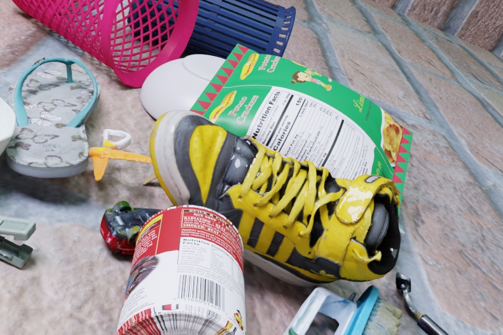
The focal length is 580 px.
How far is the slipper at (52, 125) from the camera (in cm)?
59.6
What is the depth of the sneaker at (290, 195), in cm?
47.6
